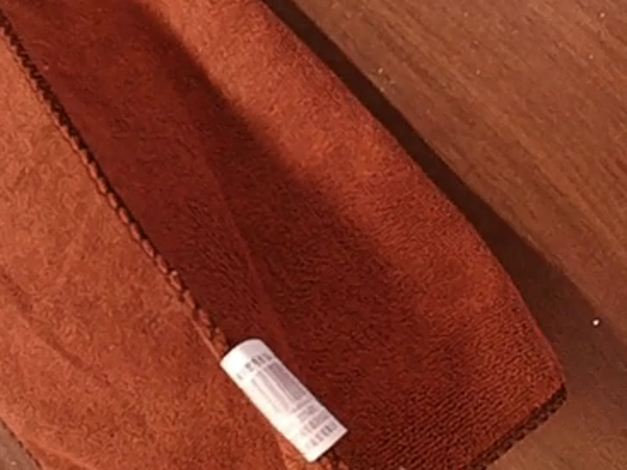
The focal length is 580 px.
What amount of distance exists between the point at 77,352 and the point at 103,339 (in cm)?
1.2

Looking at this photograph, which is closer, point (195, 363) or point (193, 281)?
point (193, 281)

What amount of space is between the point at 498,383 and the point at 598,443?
0.054m

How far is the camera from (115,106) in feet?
0.565

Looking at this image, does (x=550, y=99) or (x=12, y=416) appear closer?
(x=550, y=99)

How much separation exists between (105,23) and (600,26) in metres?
0.171

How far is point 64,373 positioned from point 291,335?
9.4 centimetres

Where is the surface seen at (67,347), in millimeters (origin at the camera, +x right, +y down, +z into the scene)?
(-89, 41, 195)

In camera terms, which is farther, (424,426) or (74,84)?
(74,84)

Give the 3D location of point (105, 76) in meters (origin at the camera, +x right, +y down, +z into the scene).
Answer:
(-0.069, -0.050, 0.176)

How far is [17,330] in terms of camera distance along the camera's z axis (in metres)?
0.198

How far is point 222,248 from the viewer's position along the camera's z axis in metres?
0.163

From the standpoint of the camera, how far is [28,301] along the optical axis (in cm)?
19.8

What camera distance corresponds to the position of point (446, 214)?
169 mm

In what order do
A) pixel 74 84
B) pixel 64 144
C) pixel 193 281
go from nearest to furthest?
pixel 193 281 → pixel 74 84 → pixel 64 144

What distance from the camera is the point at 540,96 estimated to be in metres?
0.174

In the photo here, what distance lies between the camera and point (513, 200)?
6.88 inches

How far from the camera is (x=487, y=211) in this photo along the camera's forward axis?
0.176 meters

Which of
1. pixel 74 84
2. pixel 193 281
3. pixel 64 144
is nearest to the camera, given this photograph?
pixel 193 281

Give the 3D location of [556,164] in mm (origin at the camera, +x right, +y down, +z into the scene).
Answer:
(77, -22, 173)

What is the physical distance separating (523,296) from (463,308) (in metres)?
0.026

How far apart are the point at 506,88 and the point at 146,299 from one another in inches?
5.45

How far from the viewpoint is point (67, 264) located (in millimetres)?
196
